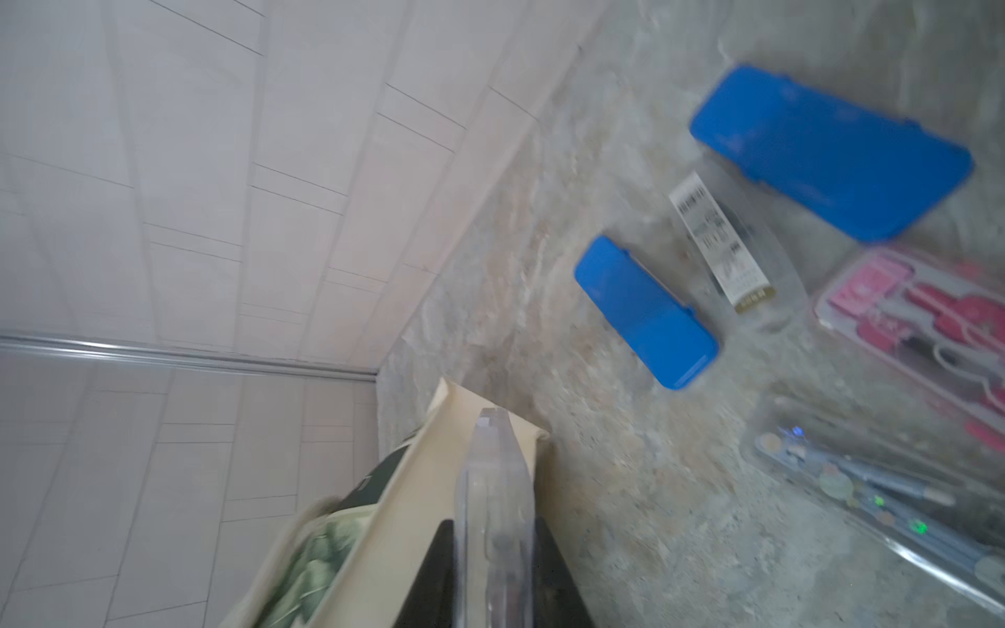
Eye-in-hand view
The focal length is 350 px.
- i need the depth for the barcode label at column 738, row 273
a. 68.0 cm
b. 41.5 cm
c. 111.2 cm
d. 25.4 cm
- d
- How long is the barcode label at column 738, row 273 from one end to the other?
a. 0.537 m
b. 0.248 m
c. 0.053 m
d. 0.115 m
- d
